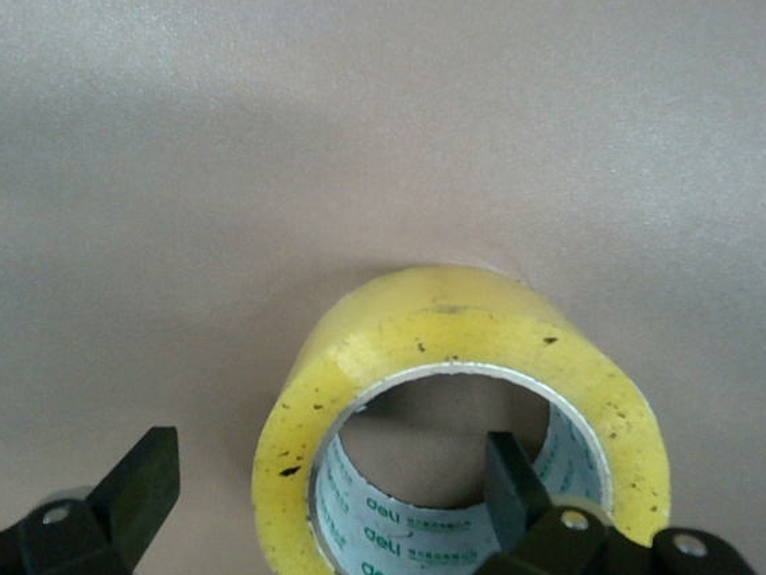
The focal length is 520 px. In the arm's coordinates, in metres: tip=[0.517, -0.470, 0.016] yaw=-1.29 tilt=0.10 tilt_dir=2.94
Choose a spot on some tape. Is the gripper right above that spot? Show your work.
Tape: at (437, 320)
Spot straight below the gripper: (332, 460)
Gap right in the image ~ 0.030 m
Gap up in the image ~ 0.054 m
Image right, in the arm's axes = (cos(yaw), sin(yaw)) = (cos(-1.29), sin(-1.29)) = (0.277, -0.961)
Image up, in the arm's axes = (-sin(yaw), cos(yaw)) = (0.961, 0.277)
Move = gap right * image right + gap up * image up = 0.030 * (0.277, -0.961) + 0.054 * (0.961, 0.277) = (0.060, -0.014) m
New position = tip + move = (0.517, -0.470) + (0.060, -0.014) = (0.577, -0.484) m
Length of the move = sqrt(0.060**2 + (-0.014)**2) = 0.062 m
Lined up (within 0.02 m)? 0.062 >= 0.02, so no
